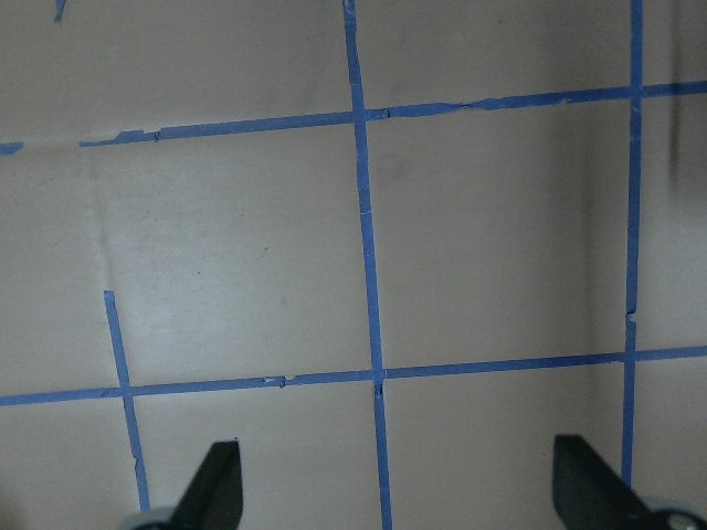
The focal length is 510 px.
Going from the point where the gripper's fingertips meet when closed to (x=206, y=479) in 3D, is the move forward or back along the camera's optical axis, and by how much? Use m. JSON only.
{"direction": "back", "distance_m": 0.038}

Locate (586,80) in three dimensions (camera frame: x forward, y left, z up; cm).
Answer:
(43.7, -19.4, 15.6)

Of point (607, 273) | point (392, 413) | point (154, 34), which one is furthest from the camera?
point (392, 413)

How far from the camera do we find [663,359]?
0.485 metres

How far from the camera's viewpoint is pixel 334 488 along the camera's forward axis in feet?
1.699

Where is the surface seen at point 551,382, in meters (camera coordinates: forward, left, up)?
(0.492, -0.185, -0.116)

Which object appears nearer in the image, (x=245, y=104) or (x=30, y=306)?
(x=245, y=104)

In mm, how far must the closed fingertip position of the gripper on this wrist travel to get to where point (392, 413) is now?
353

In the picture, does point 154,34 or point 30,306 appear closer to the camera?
point 154,34

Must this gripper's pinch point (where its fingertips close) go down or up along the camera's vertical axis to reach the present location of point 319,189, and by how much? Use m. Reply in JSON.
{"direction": "up", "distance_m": 0.125}

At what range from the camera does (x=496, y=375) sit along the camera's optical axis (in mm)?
491

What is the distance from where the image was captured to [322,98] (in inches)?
17.50

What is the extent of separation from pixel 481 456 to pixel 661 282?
23.9 cm

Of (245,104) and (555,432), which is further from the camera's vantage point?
(555,432)

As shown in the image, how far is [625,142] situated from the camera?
447 millimetres

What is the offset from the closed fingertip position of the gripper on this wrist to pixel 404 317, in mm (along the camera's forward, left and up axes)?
(322, -32, 8)

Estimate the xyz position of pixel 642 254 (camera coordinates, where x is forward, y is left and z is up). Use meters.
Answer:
(0.466, -0.258, 0.007)

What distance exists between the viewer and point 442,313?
0.480m

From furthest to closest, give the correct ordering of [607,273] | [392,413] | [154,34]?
1. [392,413]
2. [607,273]
3. [154,34]

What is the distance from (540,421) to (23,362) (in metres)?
0.509

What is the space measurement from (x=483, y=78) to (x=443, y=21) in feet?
0.192

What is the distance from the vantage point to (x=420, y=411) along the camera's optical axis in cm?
50.0

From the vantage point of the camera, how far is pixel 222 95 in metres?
0.446

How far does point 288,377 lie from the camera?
1.625 feet

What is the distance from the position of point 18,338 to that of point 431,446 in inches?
16.41

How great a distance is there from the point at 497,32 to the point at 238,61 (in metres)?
0.223

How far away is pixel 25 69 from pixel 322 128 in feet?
0.867
